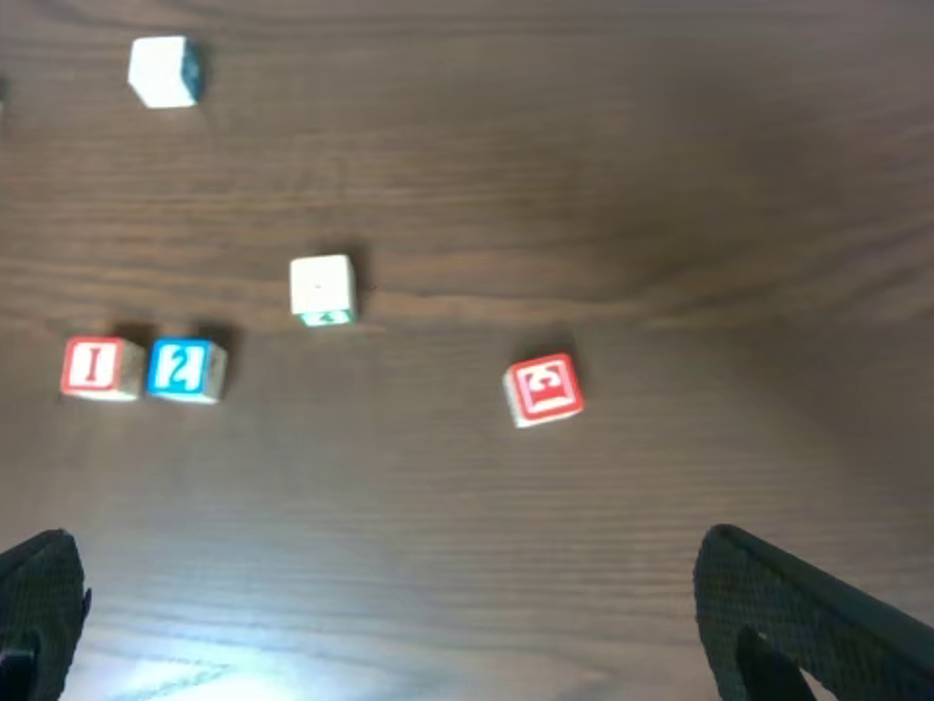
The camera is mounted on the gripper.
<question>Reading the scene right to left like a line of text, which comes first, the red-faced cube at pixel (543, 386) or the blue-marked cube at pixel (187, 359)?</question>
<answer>the red-faced cube</answer>
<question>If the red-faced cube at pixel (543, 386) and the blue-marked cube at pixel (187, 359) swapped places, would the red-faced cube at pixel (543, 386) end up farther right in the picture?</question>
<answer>no</answer>
